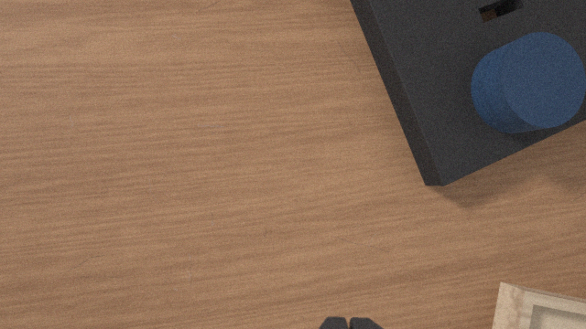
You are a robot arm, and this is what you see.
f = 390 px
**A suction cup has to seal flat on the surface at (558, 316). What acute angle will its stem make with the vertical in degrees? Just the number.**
0

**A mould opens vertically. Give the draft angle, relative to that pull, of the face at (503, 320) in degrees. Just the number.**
0

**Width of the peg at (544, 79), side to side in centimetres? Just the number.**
4

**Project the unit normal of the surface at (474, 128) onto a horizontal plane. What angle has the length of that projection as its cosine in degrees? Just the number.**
90

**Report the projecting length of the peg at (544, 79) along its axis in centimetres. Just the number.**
2

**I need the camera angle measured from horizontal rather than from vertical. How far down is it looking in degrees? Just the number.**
80

